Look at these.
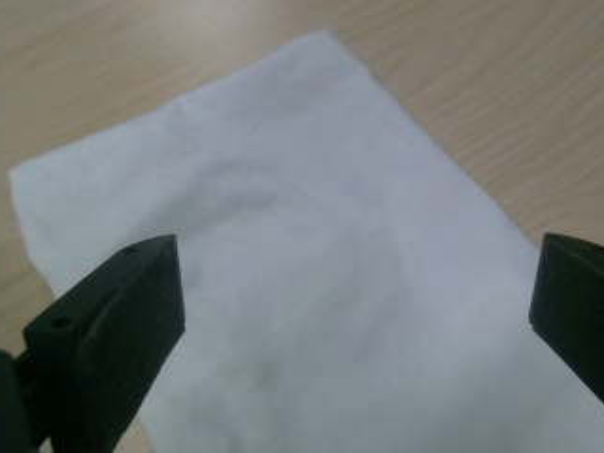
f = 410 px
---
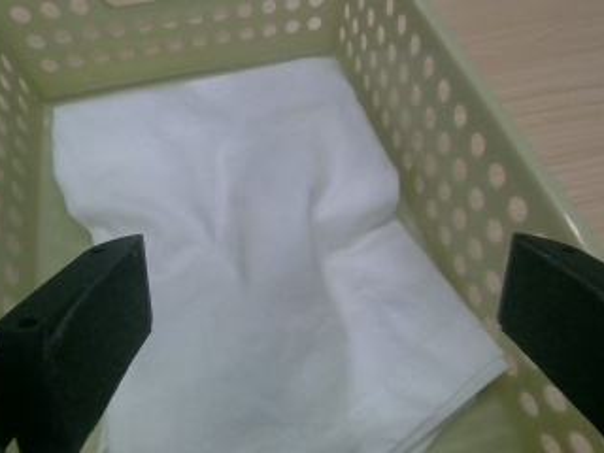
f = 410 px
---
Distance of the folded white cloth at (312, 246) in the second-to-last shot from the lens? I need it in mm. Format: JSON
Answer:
{"result_mm": 171}
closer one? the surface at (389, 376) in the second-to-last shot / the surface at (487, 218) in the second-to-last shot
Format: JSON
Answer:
{"result": "surface at (389, 376) in the second-to-last shot"}
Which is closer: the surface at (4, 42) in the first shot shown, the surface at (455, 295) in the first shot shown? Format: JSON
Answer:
{"result": "surface at (455, 295) in the first shot shown"}
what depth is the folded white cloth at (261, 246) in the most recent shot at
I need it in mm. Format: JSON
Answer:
{"result_mm": 178}
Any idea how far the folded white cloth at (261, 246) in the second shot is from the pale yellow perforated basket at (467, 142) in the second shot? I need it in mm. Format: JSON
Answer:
{"result_mm": 94}
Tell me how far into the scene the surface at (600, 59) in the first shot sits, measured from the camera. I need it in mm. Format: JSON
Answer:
{"result_mm": 224}
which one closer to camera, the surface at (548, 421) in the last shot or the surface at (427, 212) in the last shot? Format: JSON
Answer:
{"result": "surface at (548, 421) in the last shot"}
